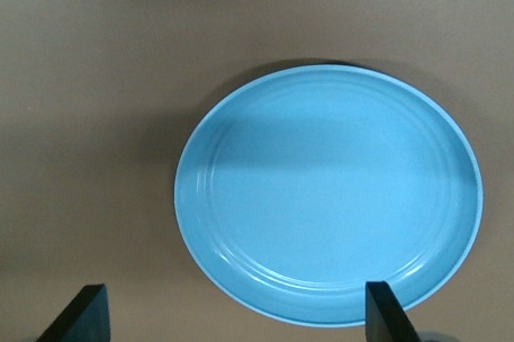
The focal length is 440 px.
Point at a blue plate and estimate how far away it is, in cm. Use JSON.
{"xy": [327, 179], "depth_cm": 29.2}
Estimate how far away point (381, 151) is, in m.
0.280
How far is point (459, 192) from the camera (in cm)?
27.5
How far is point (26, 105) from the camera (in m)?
0.300
